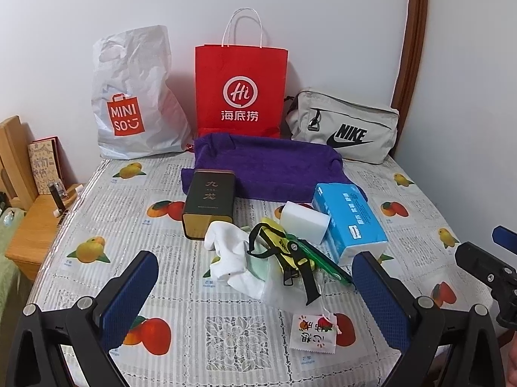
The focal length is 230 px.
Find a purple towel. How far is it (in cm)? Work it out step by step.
Position in the image: (277, 170)
Edges: (195, 161), (347, 177)
Apparent span = sqrt((347 - 195)**2 + (177 - 161)**2) = 153 px
Real span ~ 34.8 cm
Depth = focal length * real span / apparent span = 230 * 34.8 / 153 = 52.3 cm
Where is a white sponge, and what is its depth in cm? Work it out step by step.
Position in the image: (306, 223)
Edges: (281, 214), (325, 231)
Apparent span = sqrt((325 - 281)**2 + (231 - 214)**2) = 47 px
Real span ~ 8.0 cm
Depth = focal length * real span / apparent span = 230 * 8.0 / 47 = 39.1 cm
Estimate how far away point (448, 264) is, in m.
0.340
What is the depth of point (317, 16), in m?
0.547
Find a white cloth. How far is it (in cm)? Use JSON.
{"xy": [229, 240], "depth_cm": 30.7}
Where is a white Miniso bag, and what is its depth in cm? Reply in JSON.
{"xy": [141, 119], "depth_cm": 46.4}
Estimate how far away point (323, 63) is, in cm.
64.5
